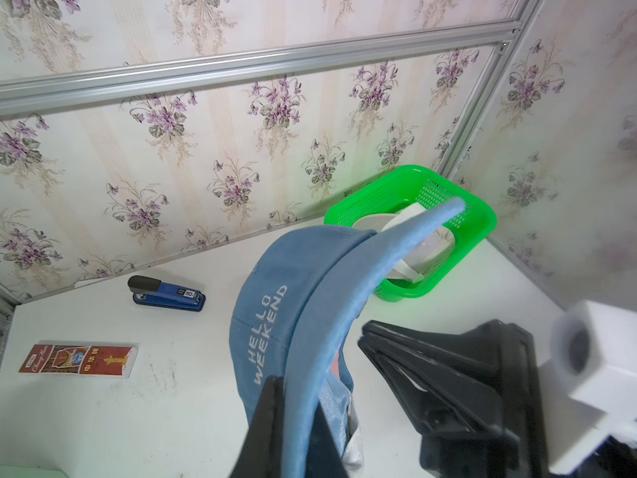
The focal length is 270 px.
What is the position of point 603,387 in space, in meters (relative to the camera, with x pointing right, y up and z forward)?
(0.114, -0.056, 0.122)

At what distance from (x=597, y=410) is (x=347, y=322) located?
13.9 cm

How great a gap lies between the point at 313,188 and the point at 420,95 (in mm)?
338

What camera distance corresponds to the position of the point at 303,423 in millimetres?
68

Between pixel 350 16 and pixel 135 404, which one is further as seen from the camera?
pixel 350 16

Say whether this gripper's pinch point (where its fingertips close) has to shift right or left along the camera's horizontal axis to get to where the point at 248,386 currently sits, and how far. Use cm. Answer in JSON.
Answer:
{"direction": "left", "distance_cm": 2.1}

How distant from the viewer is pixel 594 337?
0.129m

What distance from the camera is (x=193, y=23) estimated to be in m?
0.391

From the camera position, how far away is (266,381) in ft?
0.286

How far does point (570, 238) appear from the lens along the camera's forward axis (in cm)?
69.9

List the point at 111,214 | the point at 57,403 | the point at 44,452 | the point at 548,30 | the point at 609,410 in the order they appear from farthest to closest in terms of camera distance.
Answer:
the point at 548,30, the point at 111,214, the point at 57,403, the point at 44,452, the point at 609,410

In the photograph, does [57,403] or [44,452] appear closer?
[44,452]

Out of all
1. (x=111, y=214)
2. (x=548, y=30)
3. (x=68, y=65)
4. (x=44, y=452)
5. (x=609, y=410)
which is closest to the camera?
(x=609, y=410)

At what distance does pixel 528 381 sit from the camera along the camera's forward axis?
0.605 ft

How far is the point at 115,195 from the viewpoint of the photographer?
1.648ft

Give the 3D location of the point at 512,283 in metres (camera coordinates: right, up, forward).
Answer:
(0.452, -0.098, 0.686)

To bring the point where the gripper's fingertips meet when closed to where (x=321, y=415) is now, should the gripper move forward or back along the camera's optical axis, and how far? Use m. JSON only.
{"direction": "back", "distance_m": 0.021}

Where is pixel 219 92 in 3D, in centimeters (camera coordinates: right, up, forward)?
(-18.4, 25.3, 47.4)

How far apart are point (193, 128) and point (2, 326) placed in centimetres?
57.2

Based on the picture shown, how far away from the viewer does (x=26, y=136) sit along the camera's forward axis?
1.242 feet

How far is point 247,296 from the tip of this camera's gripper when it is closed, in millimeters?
56

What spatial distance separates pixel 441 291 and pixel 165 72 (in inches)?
26.34

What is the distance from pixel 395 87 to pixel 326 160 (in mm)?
219

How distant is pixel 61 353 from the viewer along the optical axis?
454 mm

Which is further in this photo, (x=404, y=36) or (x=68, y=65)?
(x=404, y=36)

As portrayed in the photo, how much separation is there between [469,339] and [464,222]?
0.600 meters

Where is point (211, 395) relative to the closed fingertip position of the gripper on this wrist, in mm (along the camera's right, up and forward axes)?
(-182, -211, 365)
